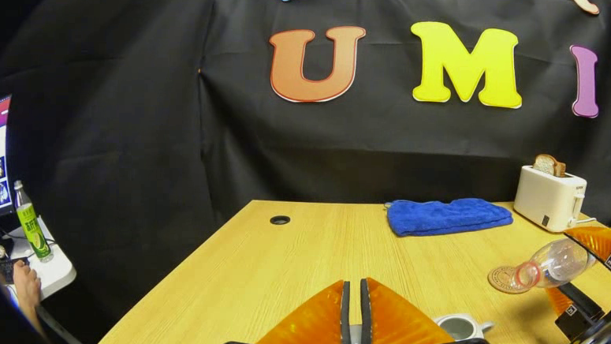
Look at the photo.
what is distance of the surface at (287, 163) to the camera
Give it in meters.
0.771

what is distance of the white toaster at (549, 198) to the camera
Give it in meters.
0.389

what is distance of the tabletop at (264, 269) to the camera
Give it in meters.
0.417

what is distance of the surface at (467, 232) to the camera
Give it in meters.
0.483

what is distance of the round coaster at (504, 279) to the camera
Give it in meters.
0.288

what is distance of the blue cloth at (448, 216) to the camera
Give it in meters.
0.527

